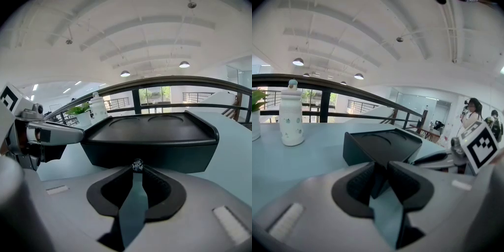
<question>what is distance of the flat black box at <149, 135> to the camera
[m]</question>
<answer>0.11</answer>
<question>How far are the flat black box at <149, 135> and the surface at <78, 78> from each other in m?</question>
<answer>4.65</answer>
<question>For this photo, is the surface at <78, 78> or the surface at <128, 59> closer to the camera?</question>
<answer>surface at <78, 78></answer>
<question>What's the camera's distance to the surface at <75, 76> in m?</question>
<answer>3.00</answer>
